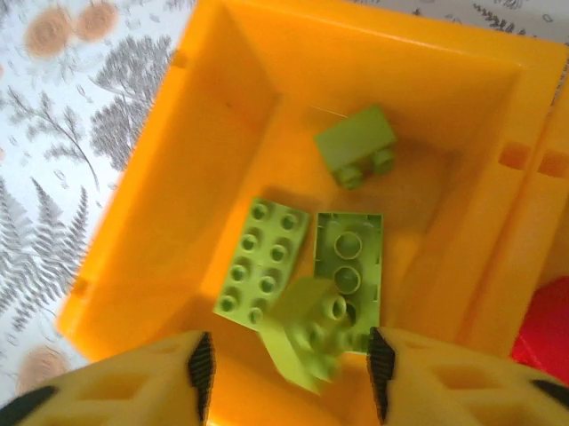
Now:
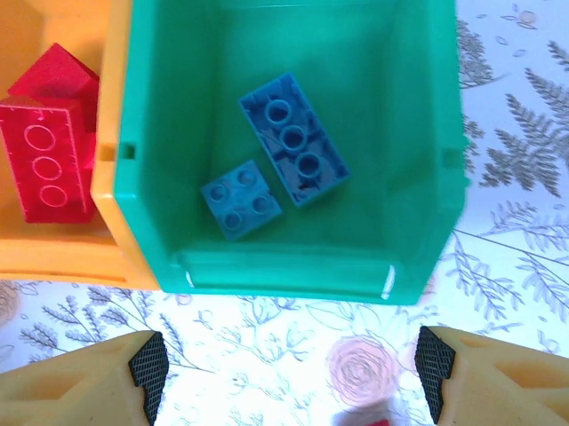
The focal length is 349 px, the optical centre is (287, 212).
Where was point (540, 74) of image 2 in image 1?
out of view
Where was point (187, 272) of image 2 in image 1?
out of view
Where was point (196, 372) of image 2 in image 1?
out of view
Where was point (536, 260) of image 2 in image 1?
out of view
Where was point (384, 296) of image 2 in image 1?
out of view
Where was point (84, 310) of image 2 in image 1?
out of view
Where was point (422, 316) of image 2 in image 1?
out of view
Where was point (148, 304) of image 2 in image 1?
out of view
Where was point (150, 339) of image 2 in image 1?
on the gripper
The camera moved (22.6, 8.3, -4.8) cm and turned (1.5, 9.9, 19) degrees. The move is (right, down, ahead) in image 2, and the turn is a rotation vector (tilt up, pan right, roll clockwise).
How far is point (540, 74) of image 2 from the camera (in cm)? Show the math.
Same point in image 1: out of view, so can't triangulate
Depth ≈ 19.0 cm
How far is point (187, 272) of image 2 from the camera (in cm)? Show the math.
Same point in image 1: out of view, so can't triangulate
Depth ≈ 15.6 cm
